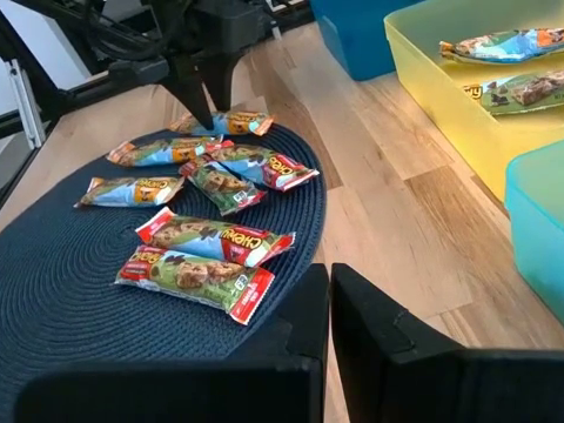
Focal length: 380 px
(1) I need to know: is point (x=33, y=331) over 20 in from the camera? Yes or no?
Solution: no
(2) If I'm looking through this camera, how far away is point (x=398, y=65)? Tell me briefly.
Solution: In camera coordinates, point (x=398, y=65) has a depth of 15.6 in.
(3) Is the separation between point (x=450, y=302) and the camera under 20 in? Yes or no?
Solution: yes
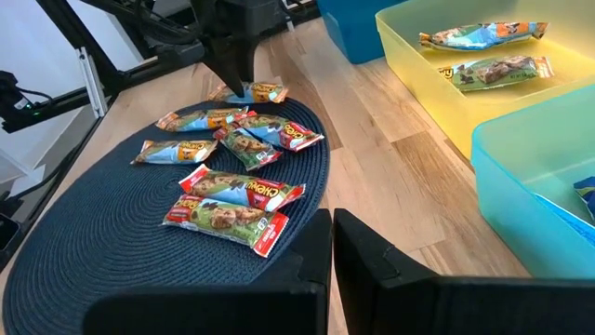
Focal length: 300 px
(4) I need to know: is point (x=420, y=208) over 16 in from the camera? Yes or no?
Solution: no
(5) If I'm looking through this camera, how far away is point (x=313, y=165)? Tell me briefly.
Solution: In camera coordinates, point (x=313, y=165) has a depth of 12.1 in.
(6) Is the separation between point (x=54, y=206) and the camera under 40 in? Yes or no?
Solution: yes
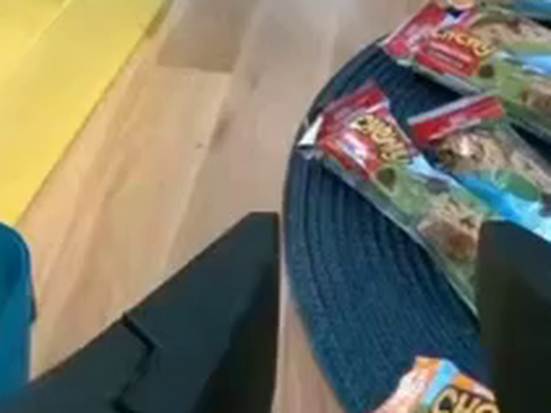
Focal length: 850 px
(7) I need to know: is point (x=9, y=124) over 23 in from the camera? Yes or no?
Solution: no
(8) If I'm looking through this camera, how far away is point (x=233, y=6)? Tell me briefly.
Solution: In camera coordinates, point (x=233, y=6) has a depth of 18.1 in.
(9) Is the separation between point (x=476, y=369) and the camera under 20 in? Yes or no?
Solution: yes
